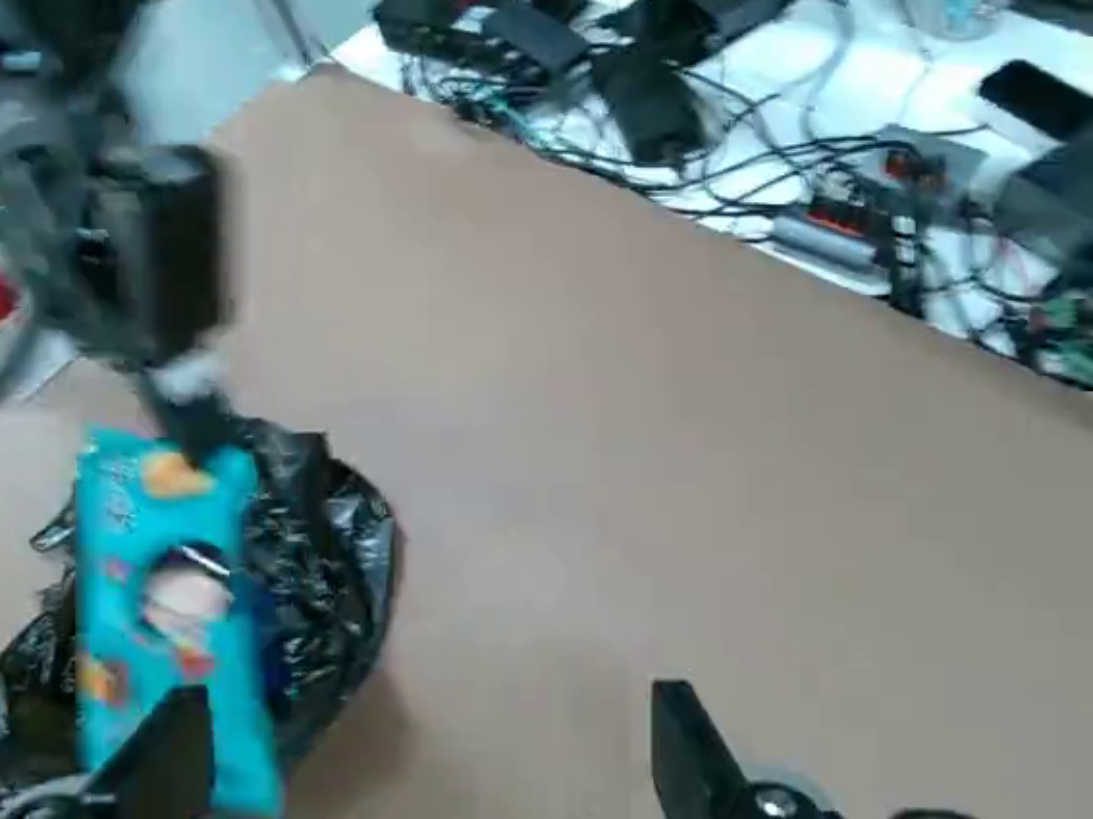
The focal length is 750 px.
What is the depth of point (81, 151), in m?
0.280
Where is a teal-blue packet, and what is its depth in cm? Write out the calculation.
Position in the image: (164, 615)
Opposite edges: (80, 629), (253, 621)
Span in pixels = √((253 − 80)² + (629 − 621)²) = 173 px
True span ≈ 9.7 cm
Distance from the camera = focal length × true span / span in pixels = 750 × 9.7 / 173 = 42.1 cm
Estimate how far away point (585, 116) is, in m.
0.868
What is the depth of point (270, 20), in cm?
103.0
